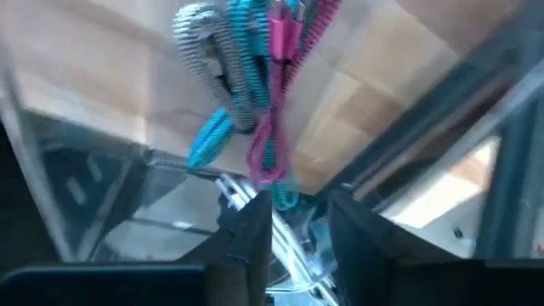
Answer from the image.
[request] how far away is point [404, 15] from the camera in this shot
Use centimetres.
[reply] 17.8 centimetres.
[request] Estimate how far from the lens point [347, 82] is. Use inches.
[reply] 8.3 inches.
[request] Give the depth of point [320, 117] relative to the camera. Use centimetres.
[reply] 23.6 centimetres.
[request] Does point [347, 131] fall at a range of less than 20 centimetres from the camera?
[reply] Nope.
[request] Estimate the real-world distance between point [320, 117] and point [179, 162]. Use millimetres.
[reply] 134 millimetres.
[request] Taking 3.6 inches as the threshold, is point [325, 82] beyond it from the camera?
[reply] Yep.
